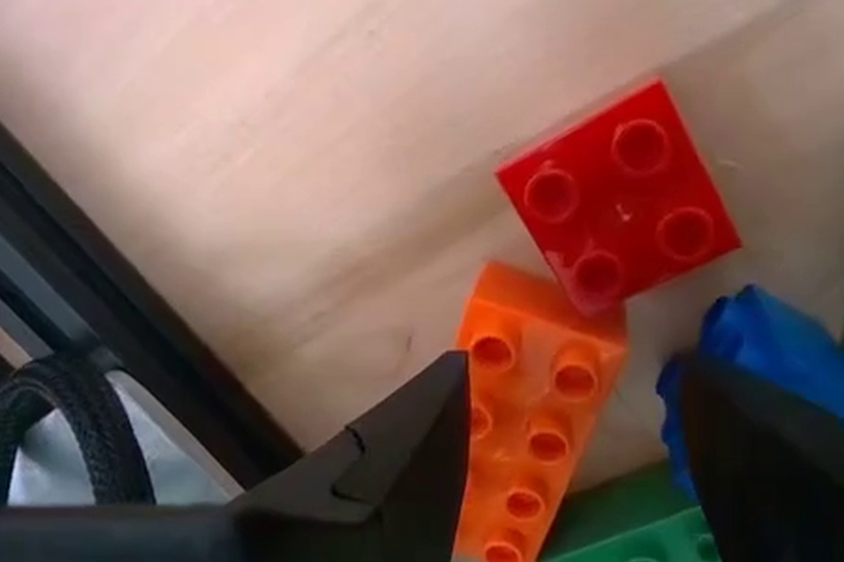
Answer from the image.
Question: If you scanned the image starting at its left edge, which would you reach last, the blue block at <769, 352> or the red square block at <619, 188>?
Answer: the blue block

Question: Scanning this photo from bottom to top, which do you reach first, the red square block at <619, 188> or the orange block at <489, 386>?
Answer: the orange block

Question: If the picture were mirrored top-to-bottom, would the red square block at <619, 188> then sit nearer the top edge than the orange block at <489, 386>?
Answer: no

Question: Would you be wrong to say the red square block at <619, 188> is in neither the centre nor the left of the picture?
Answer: no

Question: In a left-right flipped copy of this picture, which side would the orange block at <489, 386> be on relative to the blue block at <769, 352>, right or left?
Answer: right

